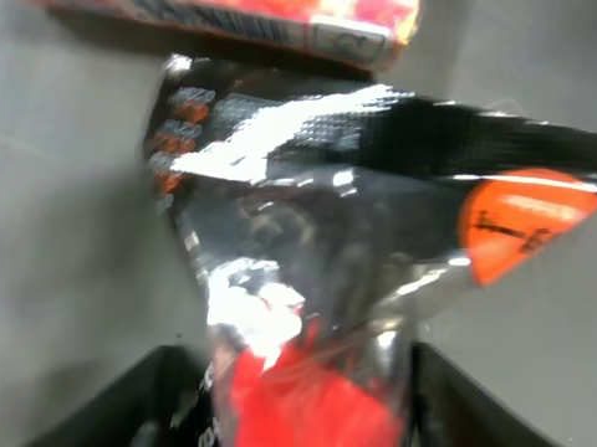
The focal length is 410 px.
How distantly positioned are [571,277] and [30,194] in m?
0.125

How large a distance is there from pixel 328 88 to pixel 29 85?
65 millimetres

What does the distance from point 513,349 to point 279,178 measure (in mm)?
69

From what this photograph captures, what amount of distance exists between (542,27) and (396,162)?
0.041 m

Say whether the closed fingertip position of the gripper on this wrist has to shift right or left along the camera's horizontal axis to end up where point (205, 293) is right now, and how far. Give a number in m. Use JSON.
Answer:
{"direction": "left", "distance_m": 0.019}

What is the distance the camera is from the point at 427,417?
0.261 ft

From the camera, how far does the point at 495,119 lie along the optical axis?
3.30 inches

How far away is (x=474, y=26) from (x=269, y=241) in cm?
6.2

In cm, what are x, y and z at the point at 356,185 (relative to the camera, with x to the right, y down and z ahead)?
(1.2, -0.8, 8.5)

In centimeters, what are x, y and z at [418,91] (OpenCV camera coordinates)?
(2.5, -2.8, 8.5)

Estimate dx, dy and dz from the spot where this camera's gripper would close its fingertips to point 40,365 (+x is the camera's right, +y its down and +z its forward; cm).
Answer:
(-6.1, 0.1, 0.2)

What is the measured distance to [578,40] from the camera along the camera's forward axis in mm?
83

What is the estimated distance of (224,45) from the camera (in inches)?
3.24

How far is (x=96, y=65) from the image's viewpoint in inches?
3.35

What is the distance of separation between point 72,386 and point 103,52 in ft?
0.260

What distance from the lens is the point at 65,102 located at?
0.284 feet

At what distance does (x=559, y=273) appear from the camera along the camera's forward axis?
0.093 metres

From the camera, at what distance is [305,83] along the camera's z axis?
0.274 feet

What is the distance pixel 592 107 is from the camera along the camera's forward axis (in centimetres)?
8.6

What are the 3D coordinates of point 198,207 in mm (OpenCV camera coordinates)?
(-22, -3, 87)

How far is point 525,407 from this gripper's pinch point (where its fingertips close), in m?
0.059

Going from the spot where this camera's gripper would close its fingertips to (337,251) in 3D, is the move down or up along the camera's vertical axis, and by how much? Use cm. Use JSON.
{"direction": "up", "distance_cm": 2.8}
